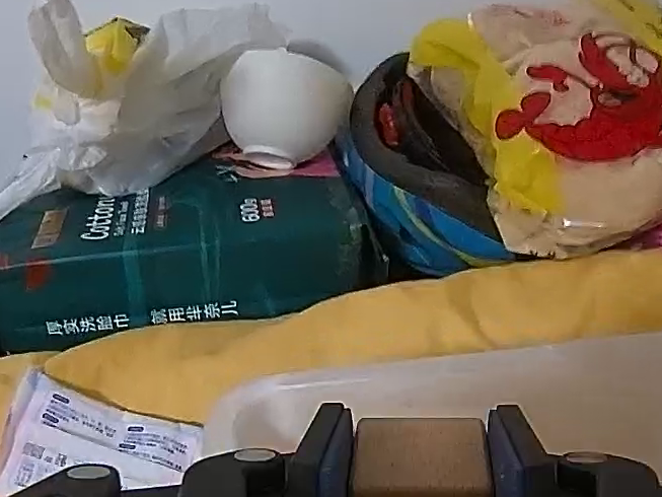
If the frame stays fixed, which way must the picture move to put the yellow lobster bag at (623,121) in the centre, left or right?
Left.

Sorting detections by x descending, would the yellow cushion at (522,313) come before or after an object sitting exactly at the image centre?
Before.

